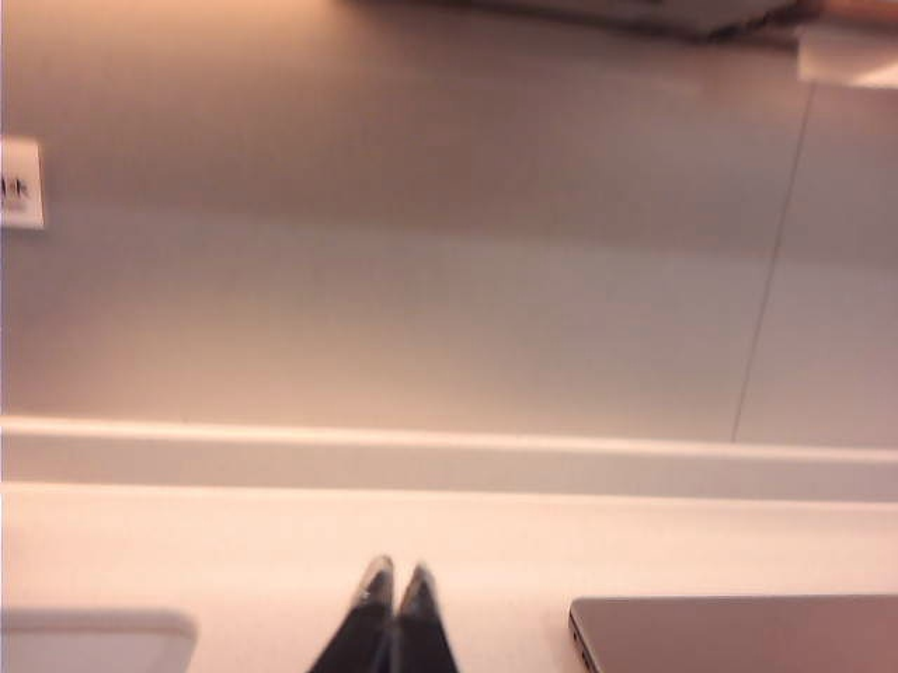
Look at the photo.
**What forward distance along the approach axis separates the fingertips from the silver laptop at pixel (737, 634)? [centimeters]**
19.3 centimeters.

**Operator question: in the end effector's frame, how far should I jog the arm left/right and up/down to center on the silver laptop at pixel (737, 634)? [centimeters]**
Right: 17.7 centimeters, then down: 27.1 centimeters.

